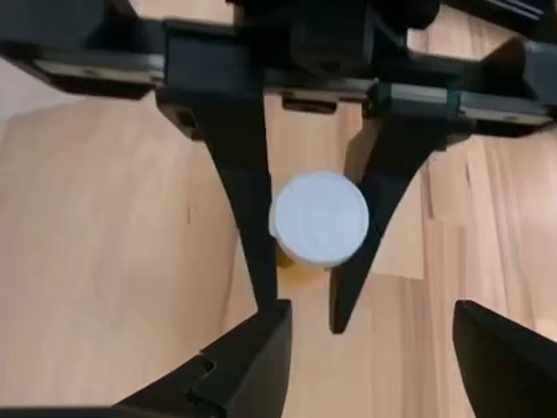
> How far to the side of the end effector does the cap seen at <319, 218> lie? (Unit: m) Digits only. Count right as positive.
-0.015
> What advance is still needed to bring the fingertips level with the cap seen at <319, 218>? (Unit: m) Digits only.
0.013
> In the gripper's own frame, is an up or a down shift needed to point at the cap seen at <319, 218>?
up
